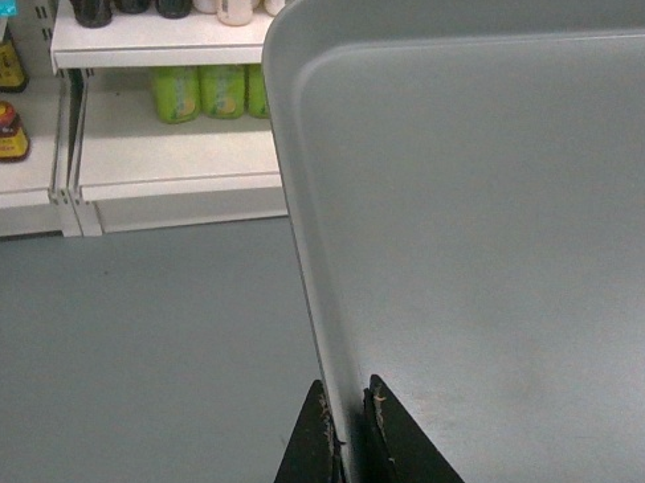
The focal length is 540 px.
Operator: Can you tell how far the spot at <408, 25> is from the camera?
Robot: 15 cm
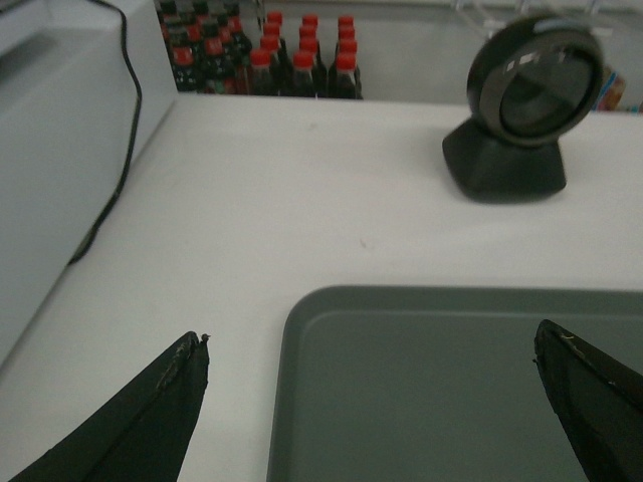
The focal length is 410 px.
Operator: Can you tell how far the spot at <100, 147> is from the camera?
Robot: 30 cm
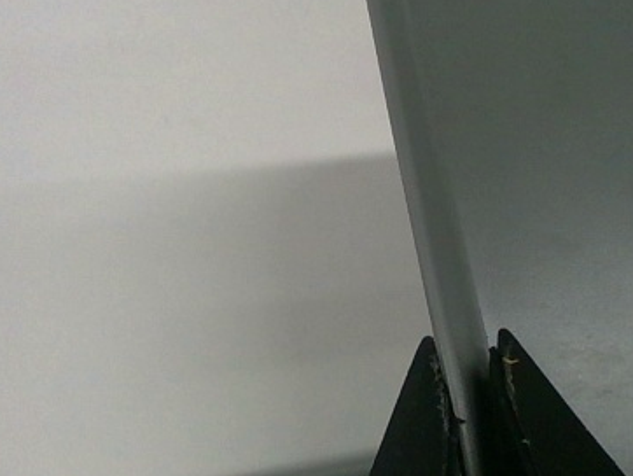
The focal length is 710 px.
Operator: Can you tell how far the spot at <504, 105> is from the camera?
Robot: 12 cm
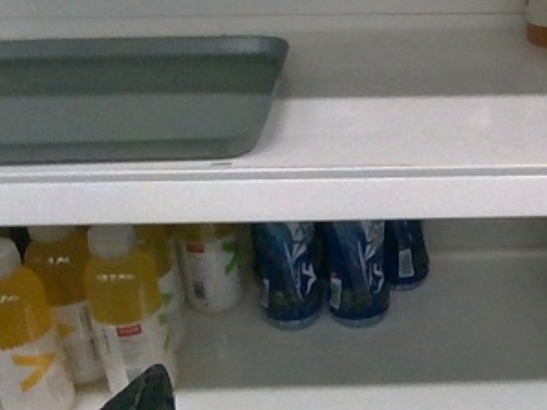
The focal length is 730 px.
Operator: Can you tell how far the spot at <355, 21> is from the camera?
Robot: 78 cm
